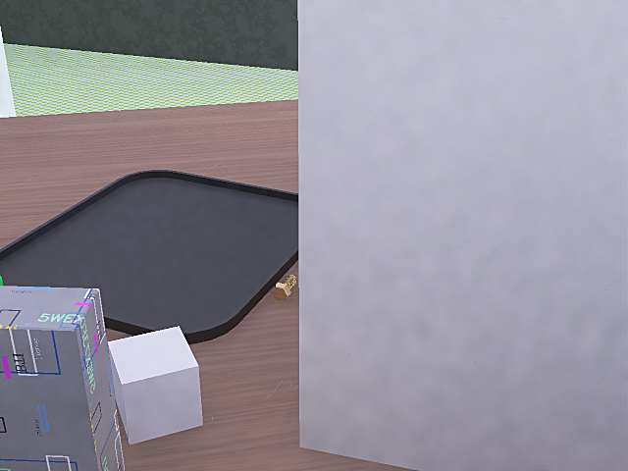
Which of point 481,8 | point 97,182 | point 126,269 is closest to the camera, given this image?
point 481,8

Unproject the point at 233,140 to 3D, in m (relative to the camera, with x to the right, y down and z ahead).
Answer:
(-0.115, -0.135, 1.110)

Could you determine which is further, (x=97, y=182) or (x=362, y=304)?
(x=97, y=182)

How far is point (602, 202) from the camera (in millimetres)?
421

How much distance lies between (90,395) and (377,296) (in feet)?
0.59

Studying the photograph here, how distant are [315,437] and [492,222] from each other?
0.21 meters

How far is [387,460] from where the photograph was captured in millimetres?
543

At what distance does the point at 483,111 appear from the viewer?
16.37 inches

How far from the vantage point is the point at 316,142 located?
17.72 inches

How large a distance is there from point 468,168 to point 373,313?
0.379ft

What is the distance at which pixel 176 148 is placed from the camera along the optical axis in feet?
3.55

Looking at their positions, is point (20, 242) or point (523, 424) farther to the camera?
point (20, 242)

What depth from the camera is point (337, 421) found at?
0.54m

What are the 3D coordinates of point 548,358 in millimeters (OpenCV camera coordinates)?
(142, 75, 472)

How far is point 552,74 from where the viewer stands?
39.8cm

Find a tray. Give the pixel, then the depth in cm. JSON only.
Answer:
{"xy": [165, 251], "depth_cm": 81.1}

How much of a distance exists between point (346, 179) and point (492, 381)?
6.27 inches

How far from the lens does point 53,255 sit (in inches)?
31.58

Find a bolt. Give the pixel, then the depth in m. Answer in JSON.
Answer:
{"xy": [284, 288], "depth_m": 0.725}
